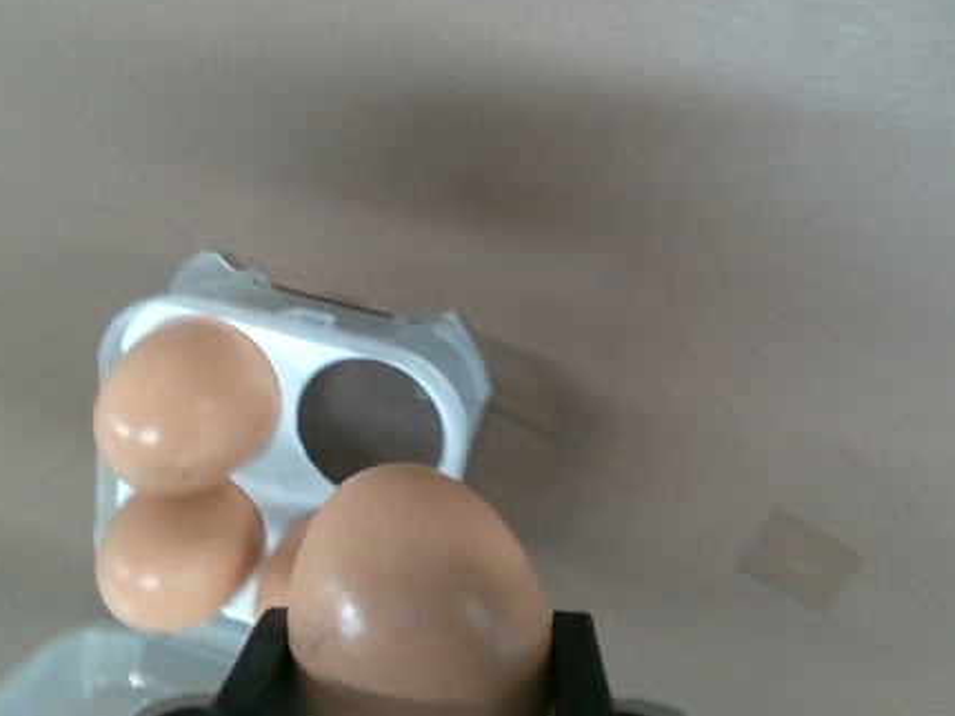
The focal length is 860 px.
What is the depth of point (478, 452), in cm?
25.7
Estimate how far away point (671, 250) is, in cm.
22.7
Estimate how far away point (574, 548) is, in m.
0.260
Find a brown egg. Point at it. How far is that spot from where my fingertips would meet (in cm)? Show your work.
Where the fingertips would meet: pixel (433, 659), depth ~ 16.4 cm
Brown egg: pixel (189, 403), depth ~ 21.4 cm
Ahead = object depth - fingertip depth = 21.4 - 16.4 = 5.0 cm
Right of the fingertips ~ -6.4 cm
Down from the fingertips ~ -4.5 cm
Total distance = sqrt(ahead**2 + right**2 + down**2) = sqrt(5.0**2 + (-6.4)**2 + (-4.5)**2) = 9.3 cm
